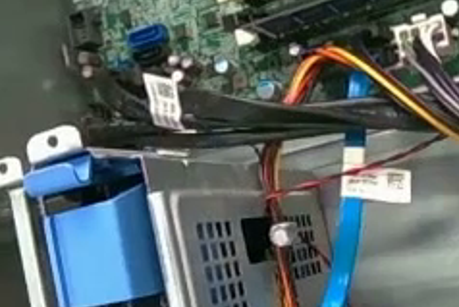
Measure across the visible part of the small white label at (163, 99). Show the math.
Real size ≈ 1.9 cm
Opposite edges: (158, 76), (169, 127)
Size in pixels = √((169 − 158)² + (127 − 76)²) = 52 px
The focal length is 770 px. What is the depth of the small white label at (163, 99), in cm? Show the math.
Distance from the camera = focal length × real size ÷ size in pixels = 770 × 1.9 ÷ 52 = 28.1 cm
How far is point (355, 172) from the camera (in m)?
0.269
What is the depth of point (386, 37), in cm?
30.0
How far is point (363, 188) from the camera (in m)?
0.270
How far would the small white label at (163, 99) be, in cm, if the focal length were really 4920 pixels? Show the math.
Distance from the camera = focal length × real size ÷ size in pixels = 4920 × 1.9 ÷ 52 = 179.8 cm
